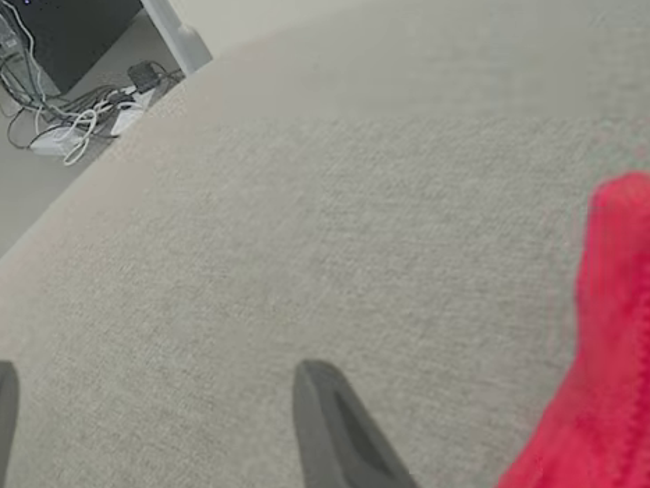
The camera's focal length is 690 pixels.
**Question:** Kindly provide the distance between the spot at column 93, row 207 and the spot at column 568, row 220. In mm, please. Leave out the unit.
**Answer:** 310

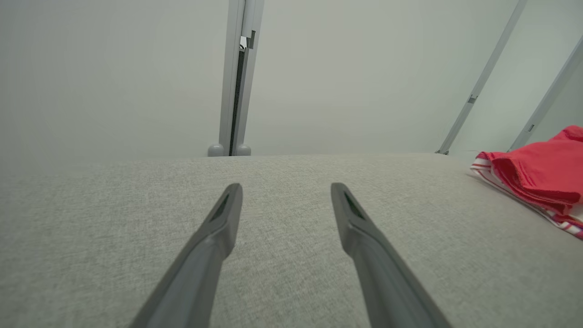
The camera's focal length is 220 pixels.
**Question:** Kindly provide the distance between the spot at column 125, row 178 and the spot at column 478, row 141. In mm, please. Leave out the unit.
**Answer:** 1407

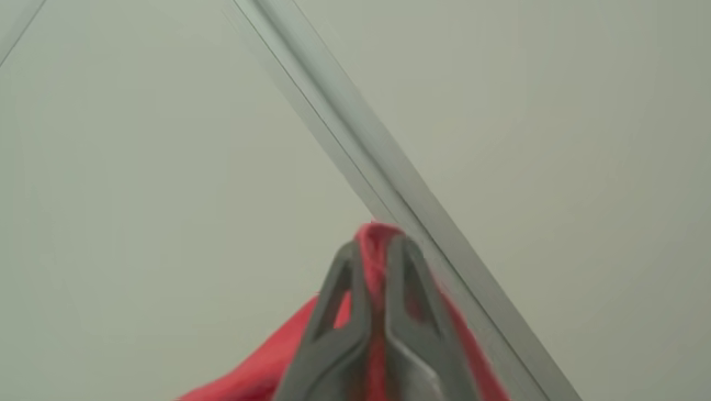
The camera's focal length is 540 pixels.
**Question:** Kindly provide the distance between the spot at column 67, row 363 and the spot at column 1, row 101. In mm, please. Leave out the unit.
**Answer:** 393

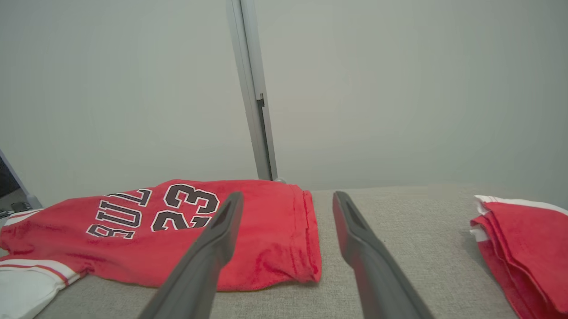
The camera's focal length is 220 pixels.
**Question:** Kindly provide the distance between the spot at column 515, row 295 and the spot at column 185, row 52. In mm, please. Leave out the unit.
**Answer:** 737

